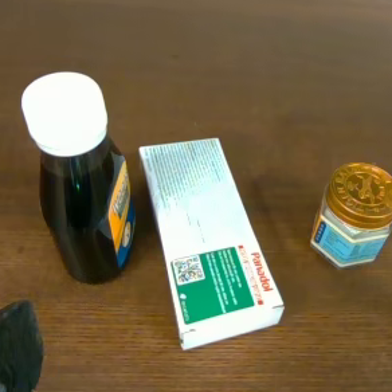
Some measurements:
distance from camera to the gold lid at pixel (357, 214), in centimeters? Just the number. 22
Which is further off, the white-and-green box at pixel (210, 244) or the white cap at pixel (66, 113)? white-and-green box
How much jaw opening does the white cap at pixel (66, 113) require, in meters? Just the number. 0.03
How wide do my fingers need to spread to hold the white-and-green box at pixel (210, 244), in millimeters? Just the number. 47
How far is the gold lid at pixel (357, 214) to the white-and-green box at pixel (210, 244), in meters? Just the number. 0.08
